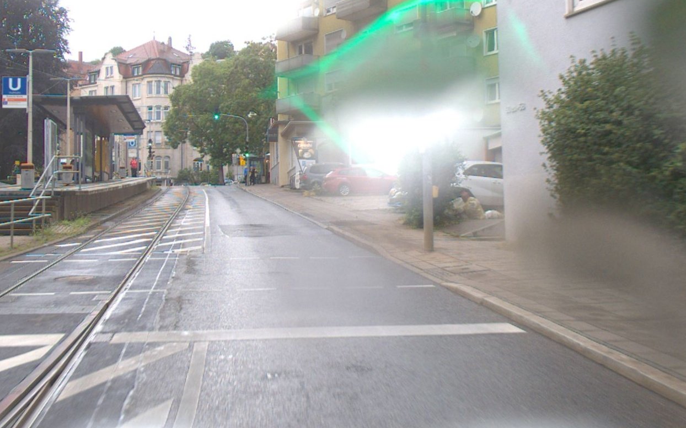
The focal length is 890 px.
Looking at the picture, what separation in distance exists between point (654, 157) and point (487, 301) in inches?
101

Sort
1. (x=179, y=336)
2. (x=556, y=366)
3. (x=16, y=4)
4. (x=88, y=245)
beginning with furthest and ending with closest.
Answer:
(x=16, y=4) > (x=88, y=245) > (x=179, y=336) > (x=556, y=366)

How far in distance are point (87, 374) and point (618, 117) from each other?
730 cm

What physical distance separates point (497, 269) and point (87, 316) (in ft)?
19.1

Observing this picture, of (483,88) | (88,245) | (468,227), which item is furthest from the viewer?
(483,88)

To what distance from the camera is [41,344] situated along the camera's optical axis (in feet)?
25.6

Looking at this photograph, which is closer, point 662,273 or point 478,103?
point 662,273

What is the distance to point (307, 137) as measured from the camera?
53.9 metres

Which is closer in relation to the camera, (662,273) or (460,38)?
(662,273)

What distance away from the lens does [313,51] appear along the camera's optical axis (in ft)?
219

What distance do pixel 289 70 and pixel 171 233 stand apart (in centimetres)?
4766

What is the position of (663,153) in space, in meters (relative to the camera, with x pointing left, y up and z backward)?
(-3.65, 0.66, -10.31)

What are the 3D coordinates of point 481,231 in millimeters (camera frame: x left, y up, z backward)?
(-3051, -352, -19834)

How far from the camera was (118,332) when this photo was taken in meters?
8.19

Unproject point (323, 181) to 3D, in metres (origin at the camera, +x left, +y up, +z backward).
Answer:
(1.08, 1.72, -49.47)

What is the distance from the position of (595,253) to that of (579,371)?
592 centimetres

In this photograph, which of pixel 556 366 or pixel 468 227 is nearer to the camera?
pixel 556 366

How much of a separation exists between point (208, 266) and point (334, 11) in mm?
53150

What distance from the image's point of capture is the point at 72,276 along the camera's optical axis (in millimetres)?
12703

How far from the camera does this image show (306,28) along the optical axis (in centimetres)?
6582

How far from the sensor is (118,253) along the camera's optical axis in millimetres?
16307

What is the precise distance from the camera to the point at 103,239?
19.2 m

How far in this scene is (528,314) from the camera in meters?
8.86
